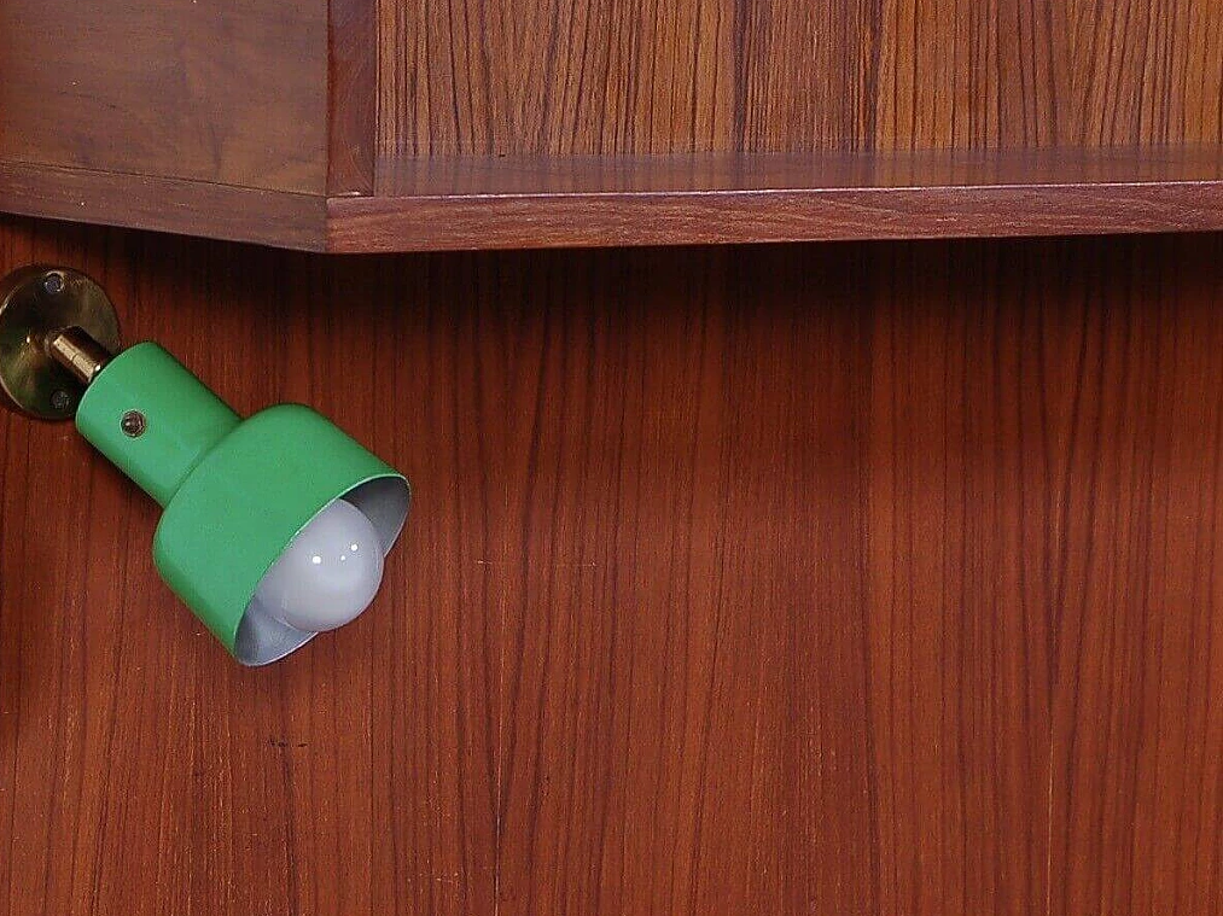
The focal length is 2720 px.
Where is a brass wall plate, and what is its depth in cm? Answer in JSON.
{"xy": [29, 330], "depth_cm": 106.8}
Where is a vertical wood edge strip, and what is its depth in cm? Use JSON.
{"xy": [350, 81], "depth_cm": 89.1}
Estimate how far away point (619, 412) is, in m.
1.151
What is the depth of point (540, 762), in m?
1.152
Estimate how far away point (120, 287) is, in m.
1.085
